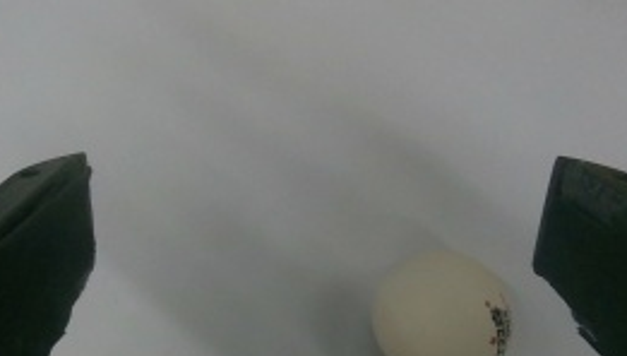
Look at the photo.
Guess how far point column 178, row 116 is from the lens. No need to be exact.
about 8 inches
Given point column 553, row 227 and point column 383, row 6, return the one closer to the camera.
point column 553, row 227
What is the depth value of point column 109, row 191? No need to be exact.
about 7 inches
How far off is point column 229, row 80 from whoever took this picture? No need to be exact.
about 8 inches
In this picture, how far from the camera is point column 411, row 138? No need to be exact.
about 8 inches
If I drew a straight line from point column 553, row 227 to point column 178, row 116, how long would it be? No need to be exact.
about 6 inches
